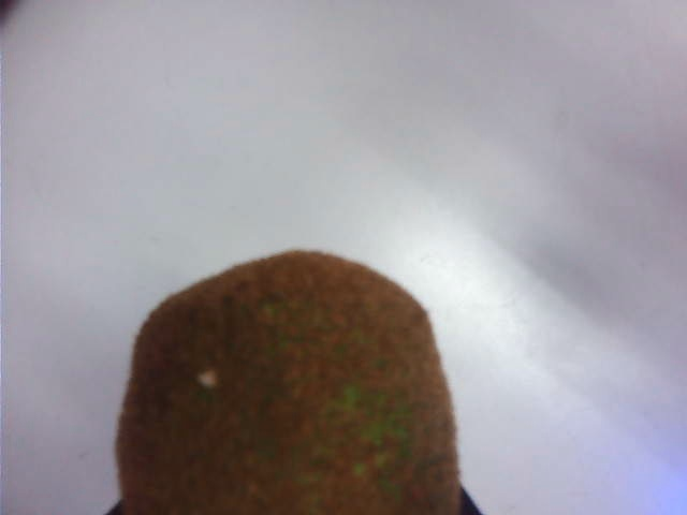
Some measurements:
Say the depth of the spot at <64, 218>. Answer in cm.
17.1 cm.
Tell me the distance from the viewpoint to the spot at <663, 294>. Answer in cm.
19.4 cm.
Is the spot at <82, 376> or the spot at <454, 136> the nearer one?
The spot at <82, 376>.
